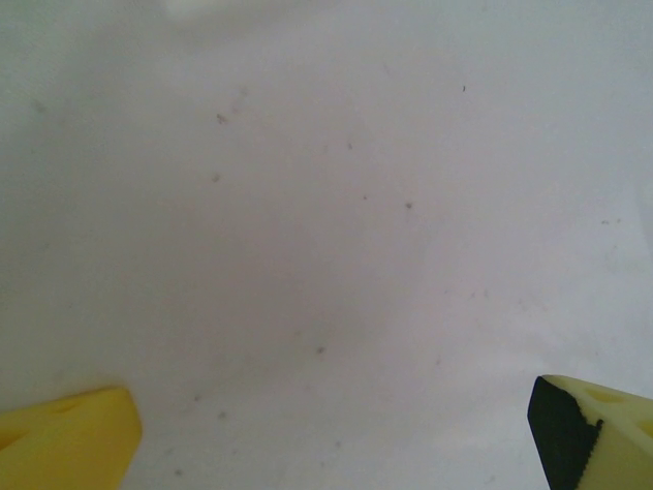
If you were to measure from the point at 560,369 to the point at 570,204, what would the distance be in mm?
68

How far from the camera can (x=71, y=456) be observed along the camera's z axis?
7.4 cm

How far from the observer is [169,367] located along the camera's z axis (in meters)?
0.095

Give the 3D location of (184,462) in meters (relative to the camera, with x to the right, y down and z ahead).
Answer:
(-0.035, 0.054, 0.099)

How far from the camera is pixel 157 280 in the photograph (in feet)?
0.300

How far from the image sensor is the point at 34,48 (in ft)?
0.250

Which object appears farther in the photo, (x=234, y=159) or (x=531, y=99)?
(x=531, y=99)

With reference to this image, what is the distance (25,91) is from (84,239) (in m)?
0.030

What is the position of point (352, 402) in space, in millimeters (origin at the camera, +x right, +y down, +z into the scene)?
(8, 47, 121)

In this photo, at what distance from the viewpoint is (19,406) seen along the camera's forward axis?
82mm

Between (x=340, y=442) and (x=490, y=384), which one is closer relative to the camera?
(x=340, y=442)

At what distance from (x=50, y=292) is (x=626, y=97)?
210 millimetres

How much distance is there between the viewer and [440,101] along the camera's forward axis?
123mm

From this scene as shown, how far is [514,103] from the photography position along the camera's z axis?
0.137 meters

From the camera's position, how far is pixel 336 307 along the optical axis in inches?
4.49

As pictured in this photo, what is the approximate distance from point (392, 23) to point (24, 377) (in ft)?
0.402

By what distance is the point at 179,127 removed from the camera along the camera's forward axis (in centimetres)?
9.0

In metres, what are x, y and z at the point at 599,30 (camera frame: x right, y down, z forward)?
(0.103, -0.081, 0.153)

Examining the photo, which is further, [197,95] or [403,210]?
[403,210]

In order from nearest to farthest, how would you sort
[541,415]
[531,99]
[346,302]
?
[541,415] → [346,302] → [531,99]

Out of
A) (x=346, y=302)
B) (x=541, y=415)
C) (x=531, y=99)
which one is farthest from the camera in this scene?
(x=531, y=99)

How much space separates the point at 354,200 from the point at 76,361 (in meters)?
0.077
